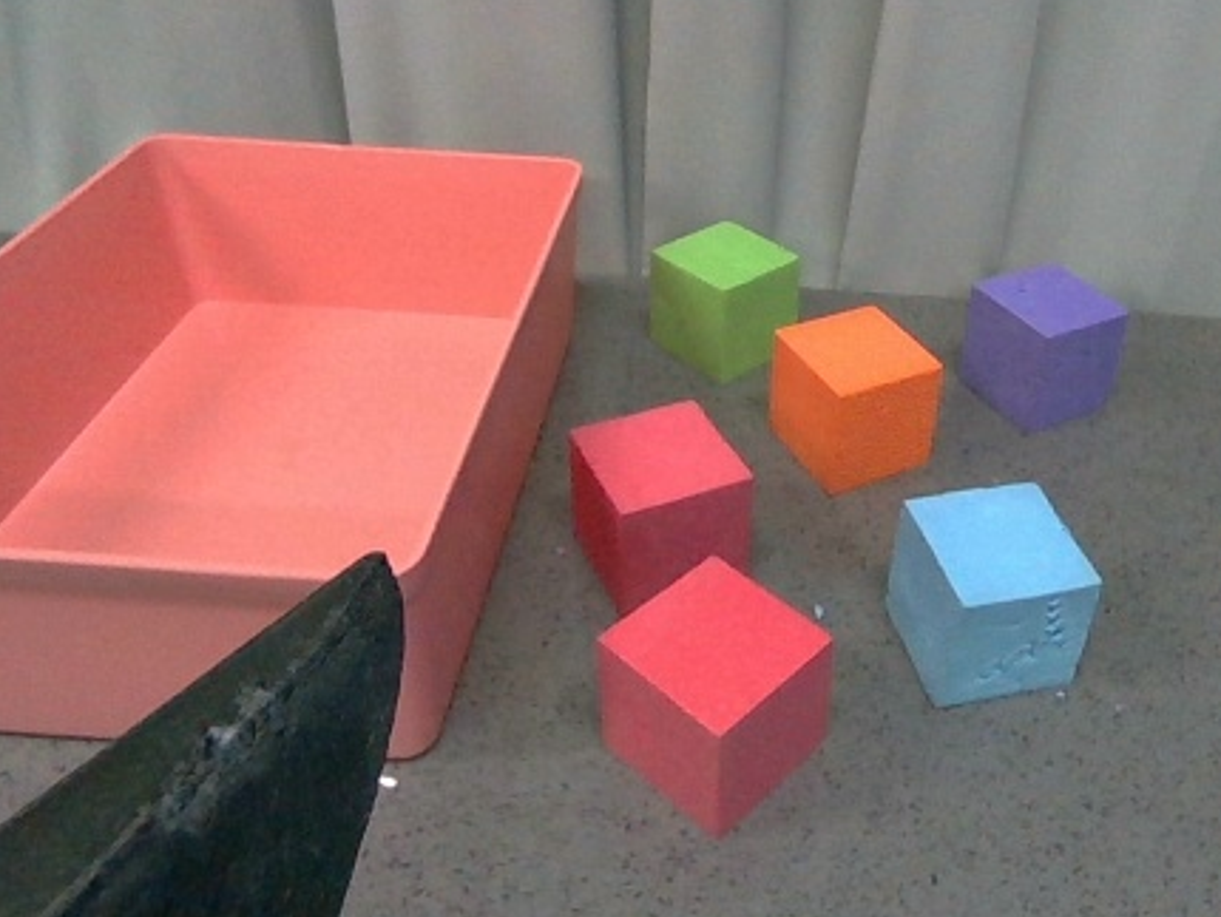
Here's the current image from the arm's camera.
- I'm about to grab the plain blue block near column 995, row 586. How wide is it in mm?
- roughly 88 millimetres
- Which would the camera see as farther away: the orange block near column 856, row 387 or the red block near column 716, row 674?
- Farther: the orange block
- What does the orange block near column 856, row 387 measure across in mm?
- It measures about 91 millimetres.
- Judging by the image, how wide do you think the red block near column 716, row 674 is in mm?
- Around 84 millimetres across.
- what is distance of the plain blue block near column 995, row 586 to the camera
(Unit: mm)
- It's 422 millimetres away.
